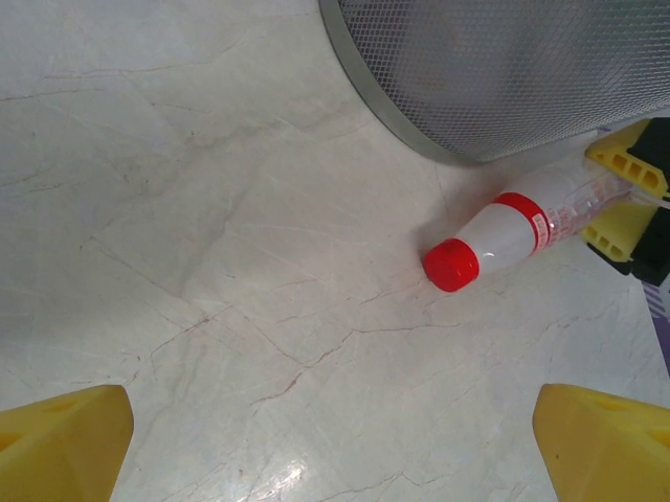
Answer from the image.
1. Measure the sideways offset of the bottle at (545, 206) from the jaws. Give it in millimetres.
140mm to the right.
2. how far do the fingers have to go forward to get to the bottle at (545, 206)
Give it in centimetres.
18.2cm in the pointing direction.
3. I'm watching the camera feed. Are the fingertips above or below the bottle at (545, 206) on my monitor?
In the photo, the fingertips are below the bottle at (545, 206).
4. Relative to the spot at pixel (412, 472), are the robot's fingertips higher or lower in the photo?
In the photo, the robot's fingertips appear higher than the spot at pixel (412, 472).
